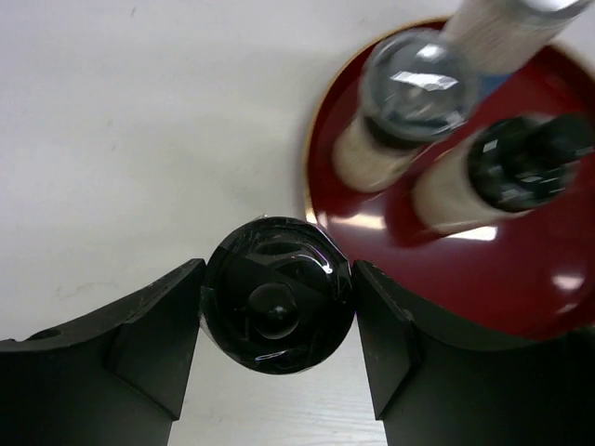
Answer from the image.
> Quick check: width of the silver-lidded jar at pixel x=418, y=84?
[A] 2.0 inches [B] 1.0 inches
A
> Of the round red tray and the black-lidded jar at pixel x=515, y=166, which has the smaller depth?
[A] the round red tray [B] the black-lidded jar
B
